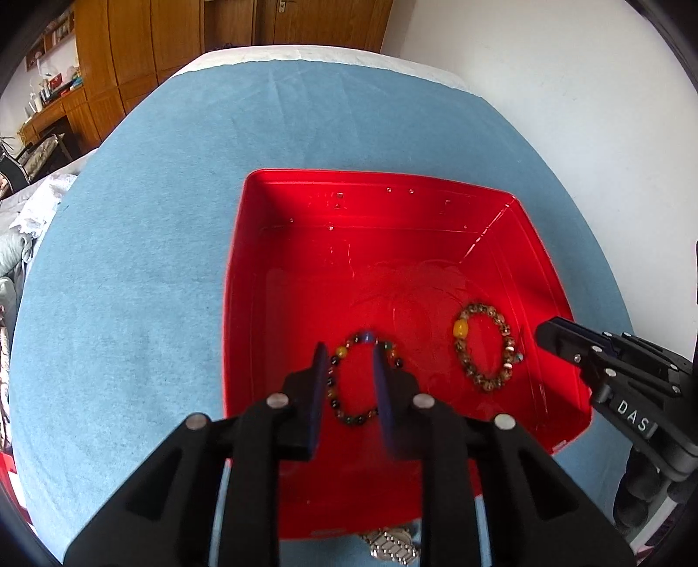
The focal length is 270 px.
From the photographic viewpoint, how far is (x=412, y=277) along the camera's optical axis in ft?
0.761

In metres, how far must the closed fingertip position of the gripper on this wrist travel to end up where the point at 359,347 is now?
0.064

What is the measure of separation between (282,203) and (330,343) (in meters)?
0.118

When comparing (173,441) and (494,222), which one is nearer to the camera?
(173,441)

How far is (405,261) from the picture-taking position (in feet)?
0.782

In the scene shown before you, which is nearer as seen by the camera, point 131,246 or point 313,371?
point 313,371

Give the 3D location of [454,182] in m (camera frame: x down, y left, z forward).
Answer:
(-0.090, -0.090, 0.206)

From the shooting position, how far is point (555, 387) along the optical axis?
172 millimetres

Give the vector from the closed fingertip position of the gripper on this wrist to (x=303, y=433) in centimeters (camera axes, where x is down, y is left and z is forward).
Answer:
(0.6, 1.3, -6.3)

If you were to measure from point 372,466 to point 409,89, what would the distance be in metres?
0.693

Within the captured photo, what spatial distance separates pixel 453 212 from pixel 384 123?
0.228 meters

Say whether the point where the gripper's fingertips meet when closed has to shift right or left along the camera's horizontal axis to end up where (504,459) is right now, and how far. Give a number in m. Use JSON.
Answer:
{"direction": "right", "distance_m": 0.040}

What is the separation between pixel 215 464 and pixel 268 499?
0.092ft

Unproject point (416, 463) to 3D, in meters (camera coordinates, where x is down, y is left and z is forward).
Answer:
(0.126, -0.048, 0.158)

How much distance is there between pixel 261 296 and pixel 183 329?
69 mm

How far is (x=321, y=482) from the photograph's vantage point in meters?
0.143

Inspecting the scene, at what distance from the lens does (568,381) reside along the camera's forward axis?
157 mm

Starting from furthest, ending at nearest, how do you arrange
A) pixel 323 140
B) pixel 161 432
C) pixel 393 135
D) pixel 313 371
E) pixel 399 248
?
pixel 393 135, pixel 323 140, pixel 399 248, pixel 161 432, pixel 313 371

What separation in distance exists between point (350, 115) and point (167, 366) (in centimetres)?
41.1

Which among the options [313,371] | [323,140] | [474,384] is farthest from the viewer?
[323,140]

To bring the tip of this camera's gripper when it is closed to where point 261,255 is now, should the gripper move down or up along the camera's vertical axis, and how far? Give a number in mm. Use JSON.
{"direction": "up", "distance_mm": 61}

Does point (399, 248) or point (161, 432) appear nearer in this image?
point (161, 432)

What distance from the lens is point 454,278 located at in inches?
9.43

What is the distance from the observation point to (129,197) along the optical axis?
0.224 meters

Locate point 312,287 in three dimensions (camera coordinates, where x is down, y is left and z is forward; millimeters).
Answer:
(-1, 30, 211)

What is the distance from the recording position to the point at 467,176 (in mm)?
335

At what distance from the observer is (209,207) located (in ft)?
0.762
